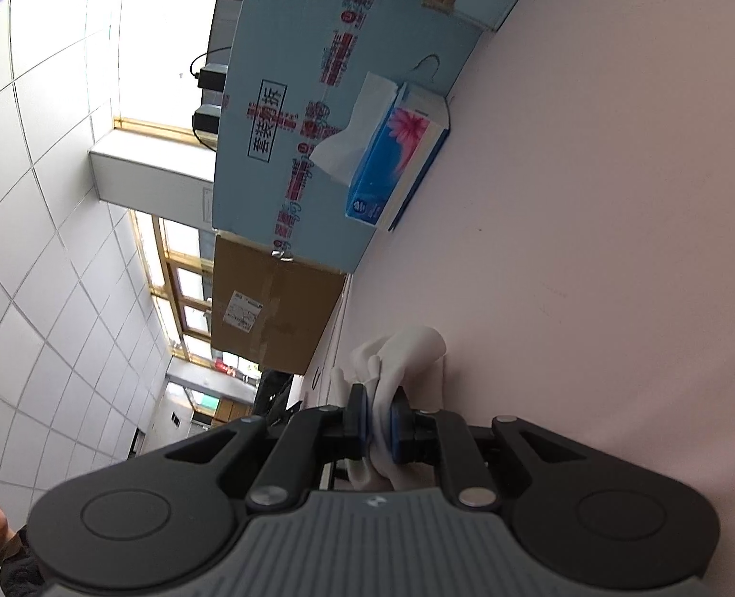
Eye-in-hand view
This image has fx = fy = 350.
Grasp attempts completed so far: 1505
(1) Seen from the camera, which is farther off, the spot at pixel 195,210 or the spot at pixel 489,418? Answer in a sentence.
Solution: Out of the spot at pixel 195,210 and the spot at pixel 489,418, the one further from the camera is the spot at pixel 195,210.
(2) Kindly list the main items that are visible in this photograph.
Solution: Gripper, white cloth-like item, tissue box, cardboard boxes, pink surface, windows, ceiling tiles
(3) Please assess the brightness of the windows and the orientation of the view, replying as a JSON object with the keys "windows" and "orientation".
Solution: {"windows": "very bright", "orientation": "tilted sideways"}
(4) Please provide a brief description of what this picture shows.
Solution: A black gripper is positioned at a soft white cloth-like item on a pale pink surface, with a tissue box and cardboard boxes beyond it in a room with a tiled ceiling, all seen at a tilted angle.
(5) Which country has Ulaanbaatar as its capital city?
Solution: Ulaanbaatar is the capital city of Mongolia.
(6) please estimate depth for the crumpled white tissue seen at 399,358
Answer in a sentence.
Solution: The crumpled white tissue seen at 399,358 appears at a camera distance of 125 millimeters.
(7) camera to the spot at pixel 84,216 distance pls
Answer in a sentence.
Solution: The camera is separated from the spot at pixel 84,216 by 2157 millimeters.
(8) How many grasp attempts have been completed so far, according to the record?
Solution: 1505 grasp attempts
